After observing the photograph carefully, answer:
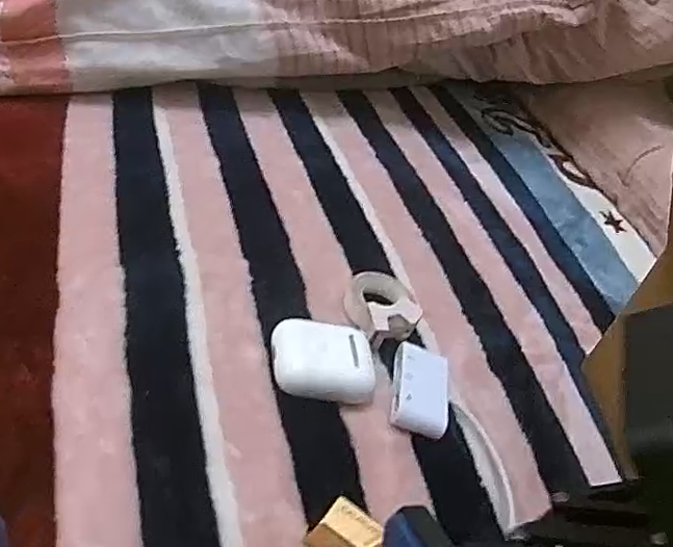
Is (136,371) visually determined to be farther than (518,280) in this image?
No

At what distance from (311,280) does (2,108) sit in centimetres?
25.1

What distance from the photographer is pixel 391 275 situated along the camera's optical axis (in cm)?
39.7

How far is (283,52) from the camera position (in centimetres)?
49.1

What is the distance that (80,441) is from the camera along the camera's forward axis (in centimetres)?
23.3

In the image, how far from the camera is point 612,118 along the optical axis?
66.2cm

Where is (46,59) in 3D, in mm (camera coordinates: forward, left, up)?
(408, 200, 160)

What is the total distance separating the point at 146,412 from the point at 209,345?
2.10 inches

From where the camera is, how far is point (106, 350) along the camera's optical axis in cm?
27.3

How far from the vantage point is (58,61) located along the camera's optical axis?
413mm

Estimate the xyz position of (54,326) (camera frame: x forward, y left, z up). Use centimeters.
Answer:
(27.1, 12.8, -2.3)

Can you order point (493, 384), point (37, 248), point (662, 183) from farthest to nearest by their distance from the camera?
1. point (662, 183)
2. point (493, 384)
3. point (37, 248)

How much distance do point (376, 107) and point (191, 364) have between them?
388mm

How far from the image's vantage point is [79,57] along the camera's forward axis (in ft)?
1.377

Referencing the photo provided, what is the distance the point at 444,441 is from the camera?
310 mm

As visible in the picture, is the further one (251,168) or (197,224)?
(251,168)

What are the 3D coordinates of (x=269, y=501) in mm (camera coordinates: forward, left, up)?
(249, 25, -93)

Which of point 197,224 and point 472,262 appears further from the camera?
point 472,262

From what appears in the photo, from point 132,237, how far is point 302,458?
6.09 inches

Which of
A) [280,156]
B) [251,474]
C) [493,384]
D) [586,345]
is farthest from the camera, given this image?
[280,156]

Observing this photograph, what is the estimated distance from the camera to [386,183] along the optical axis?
487mm

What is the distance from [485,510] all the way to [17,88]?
405 millimetres

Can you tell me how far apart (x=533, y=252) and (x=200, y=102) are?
0.942 ft
